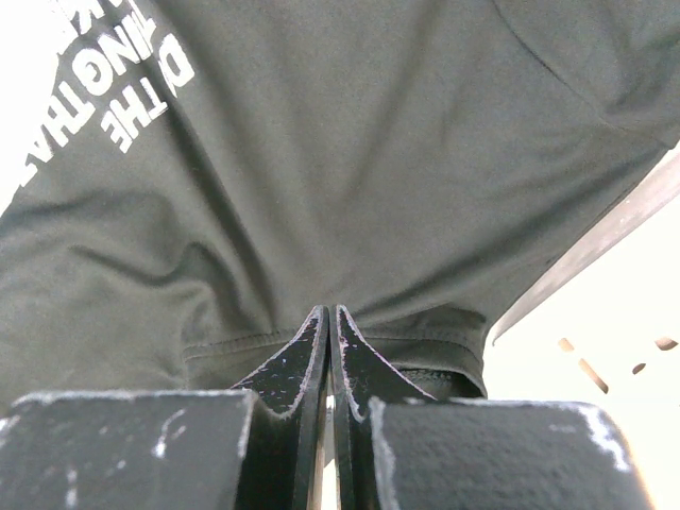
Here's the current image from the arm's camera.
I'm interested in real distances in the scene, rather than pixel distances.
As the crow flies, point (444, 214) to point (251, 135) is 8.7 centimeters.
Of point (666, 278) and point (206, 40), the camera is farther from point (666, 278).
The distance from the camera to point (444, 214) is 18.0 centimeters.
